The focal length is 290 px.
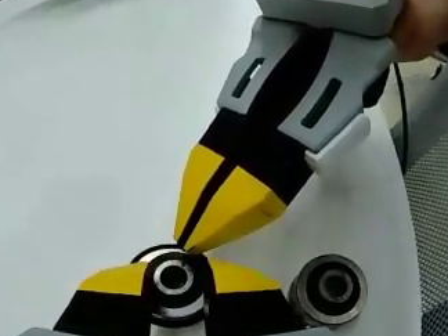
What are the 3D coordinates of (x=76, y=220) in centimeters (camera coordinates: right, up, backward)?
(-9.5, -3.7, -17.4)

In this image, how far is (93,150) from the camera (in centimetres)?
22.1

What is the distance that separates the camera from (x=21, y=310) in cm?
12.4

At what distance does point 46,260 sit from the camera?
150 mm

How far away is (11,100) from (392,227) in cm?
39.2

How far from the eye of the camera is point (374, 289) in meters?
0.154

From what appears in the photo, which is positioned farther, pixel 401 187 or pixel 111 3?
pixel 111 3

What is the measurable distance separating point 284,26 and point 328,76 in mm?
45

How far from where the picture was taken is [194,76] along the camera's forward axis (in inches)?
12.30

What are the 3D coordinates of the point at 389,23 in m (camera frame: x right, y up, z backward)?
(0.075, 0.059, -0.102)

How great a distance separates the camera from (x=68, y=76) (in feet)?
0.995

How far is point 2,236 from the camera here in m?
0.153

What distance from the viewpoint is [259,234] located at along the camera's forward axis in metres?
0.181

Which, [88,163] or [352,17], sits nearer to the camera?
[352,17]

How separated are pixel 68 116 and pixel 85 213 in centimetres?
12.1

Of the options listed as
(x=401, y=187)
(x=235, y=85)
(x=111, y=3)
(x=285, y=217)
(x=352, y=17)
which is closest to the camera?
(x=352, y=17)

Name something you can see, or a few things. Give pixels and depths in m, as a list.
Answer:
- metal wheel (176, 288): 0.133 m

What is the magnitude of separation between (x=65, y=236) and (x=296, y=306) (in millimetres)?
142
